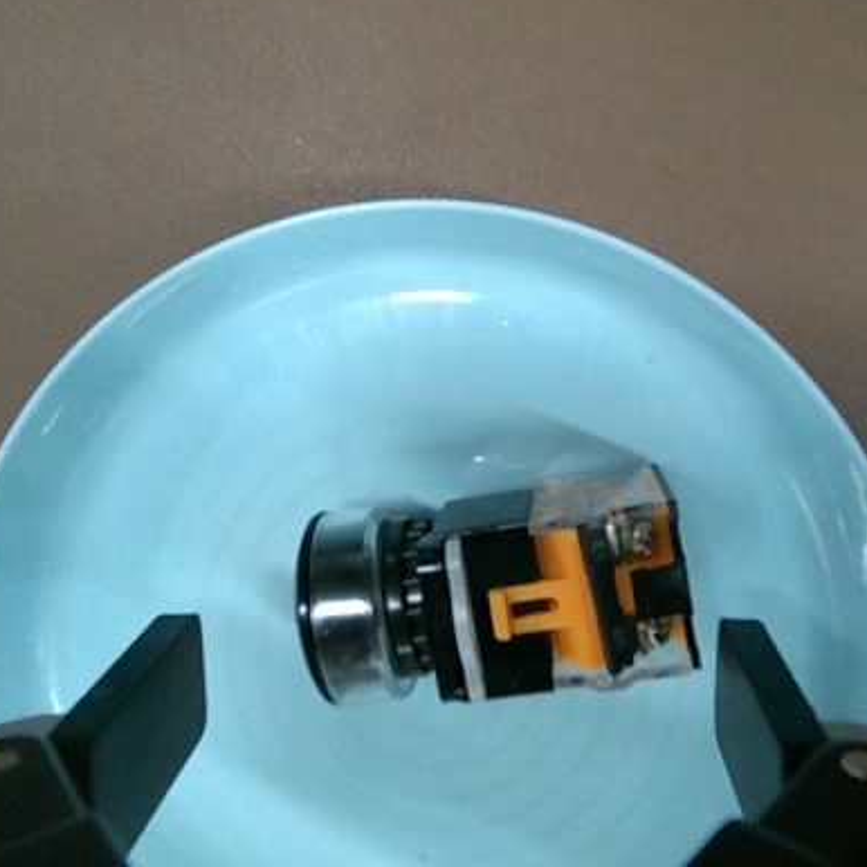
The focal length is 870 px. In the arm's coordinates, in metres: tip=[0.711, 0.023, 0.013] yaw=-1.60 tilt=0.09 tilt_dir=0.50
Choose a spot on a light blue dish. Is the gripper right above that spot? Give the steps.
Light blue dish: at (430, 351)
Spot straight below the gripper: (460, 666)
Error right in the picture ≈ -0.005 m
Error up in the picture ≈ 0.060 m
Picture right, in the arm's axes = (cos(yaw), sin(yaw)) = (cos(-1.60), sin(-1.60)) = (-0.029, -1.000)
Picture up, in the arm's axes = (-sin(yaw), cos(yaw)) = (1.000, -0.029)
Move = error right × picture right + error up × picture up = -0.005 × (-0.029, -1.000) + 0.060 × (1.000, -0.029) = (0.060, 0.003) m
Goal = tip + move = (0.711, 0.023) + (0.060, 0.003) = (0.771, 0.026) m
Distance to move = √(0.060² + 0.003²) = 0.060 m
Lined up (within 0.02 m)? 0.060 ≥ 0.02, so no
